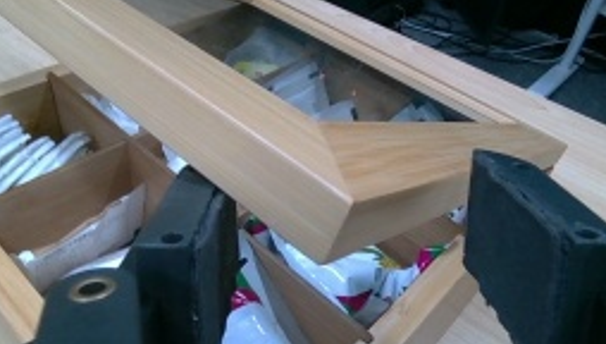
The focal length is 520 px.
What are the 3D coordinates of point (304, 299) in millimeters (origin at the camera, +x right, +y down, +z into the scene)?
(0, 46, 190)

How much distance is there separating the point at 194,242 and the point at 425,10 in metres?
2.238

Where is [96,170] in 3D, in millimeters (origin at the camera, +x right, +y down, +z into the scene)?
(-92, -1, 231)

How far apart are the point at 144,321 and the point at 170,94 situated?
44 mm

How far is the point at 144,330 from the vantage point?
62 mm

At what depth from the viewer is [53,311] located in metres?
0.060

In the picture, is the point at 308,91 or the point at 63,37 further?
the point at 308,91

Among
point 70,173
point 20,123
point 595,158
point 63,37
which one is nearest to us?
point 63,37

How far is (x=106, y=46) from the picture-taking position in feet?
0.349

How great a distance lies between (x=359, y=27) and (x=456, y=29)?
65.40 inches

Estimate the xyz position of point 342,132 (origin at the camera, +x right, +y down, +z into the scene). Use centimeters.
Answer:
(0.8, -0.8, 10.6)

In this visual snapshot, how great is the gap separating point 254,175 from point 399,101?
0.216 meters

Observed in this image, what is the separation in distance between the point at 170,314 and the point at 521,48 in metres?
2.100

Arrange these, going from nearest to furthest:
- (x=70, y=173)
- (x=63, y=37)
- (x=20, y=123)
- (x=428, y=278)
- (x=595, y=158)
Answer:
(x=63, y=37) → (x=428, y=278) → (x=70, y=173) → (x=20, y=123) → (x=595, y=158)

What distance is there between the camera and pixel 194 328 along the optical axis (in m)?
0.072

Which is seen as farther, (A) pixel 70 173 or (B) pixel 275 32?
(B) pixel 275 32

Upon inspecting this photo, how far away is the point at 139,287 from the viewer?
0.232ft

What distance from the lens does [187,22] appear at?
0.987ft

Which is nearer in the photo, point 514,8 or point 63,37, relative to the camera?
point 63,37

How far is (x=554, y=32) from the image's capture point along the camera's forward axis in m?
2.028

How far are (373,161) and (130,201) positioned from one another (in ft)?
0.558

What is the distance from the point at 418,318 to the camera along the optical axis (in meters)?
0.185

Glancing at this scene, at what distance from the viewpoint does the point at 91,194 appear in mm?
236
